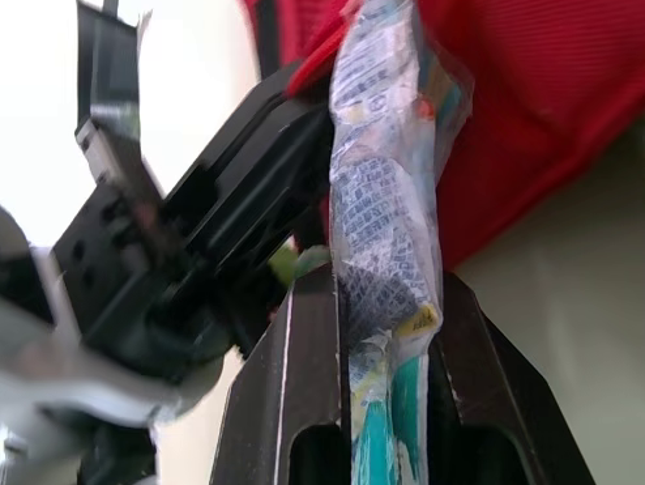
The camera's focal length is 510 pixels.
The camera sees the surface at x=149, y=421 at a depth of 0.142 meters.
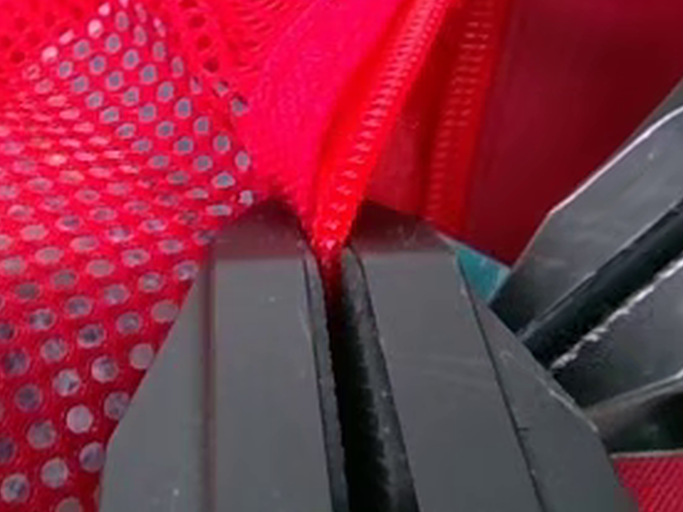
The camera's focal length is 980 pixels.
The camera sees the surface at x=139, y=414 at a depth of 0.065 meters.
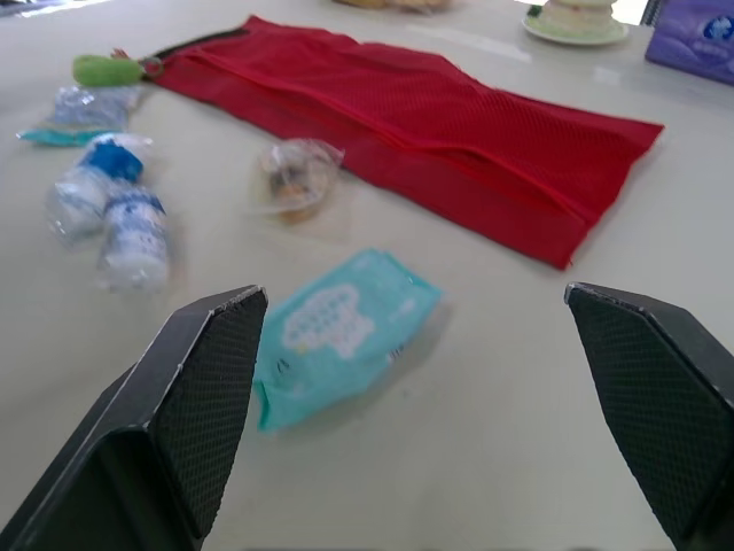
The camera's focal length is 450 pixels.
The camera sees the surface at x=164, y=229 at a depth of 0.262 meters.
